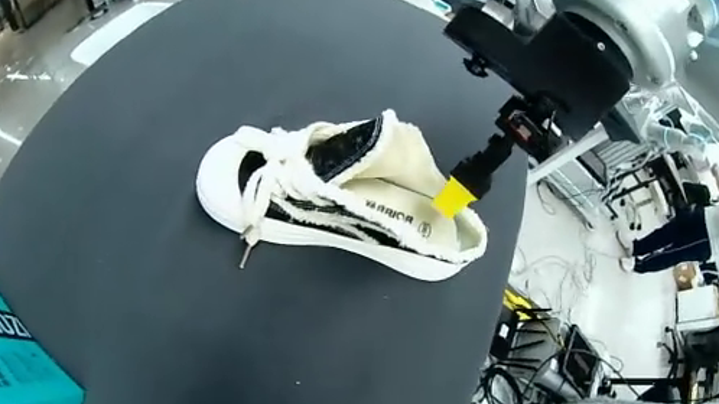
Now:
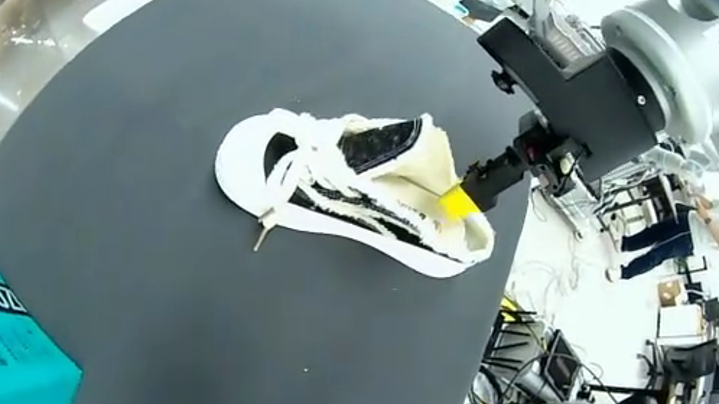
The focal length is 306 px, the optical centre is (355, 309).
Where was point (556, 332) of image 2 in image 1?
[572, 327]
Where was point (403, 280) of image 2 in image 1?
[395, 286]
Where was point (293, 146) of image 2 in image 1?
[262, 161]
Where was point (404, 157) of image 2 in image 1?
[370, 159]
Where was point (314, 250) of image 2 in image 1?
[299, 262]
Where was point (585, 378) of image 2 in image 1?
[605, 373]
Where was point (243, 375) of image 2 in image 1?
[236, 390]
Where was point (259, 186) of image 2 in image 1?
[236, 204]
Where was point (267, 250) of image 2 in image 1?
[253, 265]
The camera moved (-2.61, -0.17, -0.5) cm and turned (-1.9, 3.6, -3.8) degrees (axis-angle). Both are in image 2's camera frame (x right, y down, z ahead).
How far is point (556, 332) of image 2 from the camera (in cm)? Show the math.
In image 1: (572, 327)
Lens distortion: too large to triangulate
Estimated depth ≈ 94.5 cm
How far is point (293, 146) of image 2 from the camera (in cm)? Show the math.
In image 1: (262, 161)
Lens distortion: too large to triangulate
Estimated depth ≈ 19.7 cm
